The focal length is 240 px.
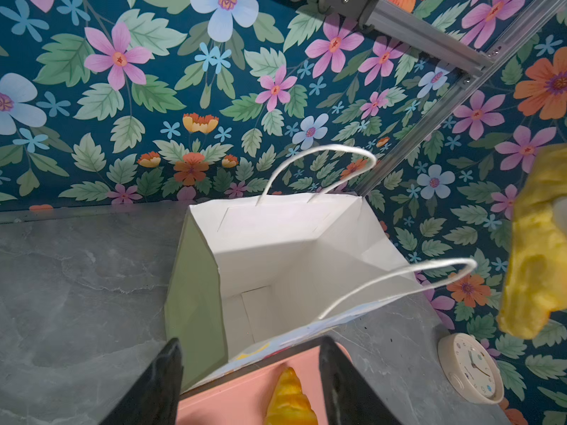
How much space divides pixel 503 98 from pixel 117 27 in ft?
2.457

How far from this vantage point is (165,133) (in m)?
0.379

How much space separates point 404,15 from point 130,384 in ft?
2.035

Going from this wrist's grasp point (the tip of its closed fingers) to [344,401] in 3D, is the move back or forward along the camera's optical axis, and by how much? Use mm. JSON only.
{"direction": "back", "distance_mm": 21}

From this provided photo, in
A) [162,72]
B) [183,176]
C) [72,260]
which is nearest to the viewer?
[162,72]

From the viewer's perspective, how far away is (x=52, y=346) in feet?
0.900

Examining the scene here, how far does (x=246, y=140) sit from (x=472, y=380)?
0.668m

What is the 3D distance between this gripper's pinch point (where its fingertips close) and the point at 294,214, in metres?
0.178

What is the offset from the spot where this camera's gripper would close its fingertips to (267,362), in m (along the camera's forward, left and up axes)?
(0.298, 0.016, -0.180)

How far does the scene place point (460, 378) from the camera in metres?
0.540

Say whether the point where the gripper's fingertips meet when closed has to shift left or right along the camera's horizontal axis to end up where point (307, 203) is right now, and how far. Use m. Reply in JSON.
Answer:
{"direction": "right", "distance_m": 0.037}

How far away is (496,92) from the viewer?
1.975 feet

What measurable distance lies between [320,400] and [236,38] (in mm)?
539

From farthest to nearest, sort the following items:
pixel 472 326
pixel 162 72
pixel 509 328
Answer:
pixel 472 326 > pixel 162 72 > pixel 509 328

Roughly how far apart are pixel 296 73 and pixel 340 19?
0.090 meters

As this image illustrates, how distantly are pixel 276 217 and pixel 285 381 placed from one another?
0.875 feet

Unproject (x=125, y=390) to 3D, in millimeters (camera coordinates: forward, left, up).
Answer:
(289, 211, -223)

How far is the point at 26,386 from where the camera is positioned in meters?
0.245

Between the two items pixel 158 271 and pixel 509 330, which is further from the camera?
pixel 158 271

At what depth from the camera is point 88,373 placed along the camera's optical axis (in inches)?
10.98

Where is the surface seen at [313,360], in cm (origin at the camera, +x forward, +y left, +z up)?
(43.7, -5.1, -24.9)

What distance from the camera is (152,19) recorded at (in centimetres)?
26.2

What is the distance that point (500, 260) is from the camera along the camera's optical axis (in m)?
0.624

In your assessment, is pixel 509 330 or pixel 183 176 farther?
pixel 183 176

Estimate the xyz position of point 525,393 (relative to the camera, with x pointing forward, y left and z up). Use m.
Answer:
(0.609, -0.537, -0.380)

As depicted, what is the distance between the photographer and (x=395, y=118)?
640 millimetres

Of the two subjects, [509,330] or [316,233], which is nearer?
[509,330]
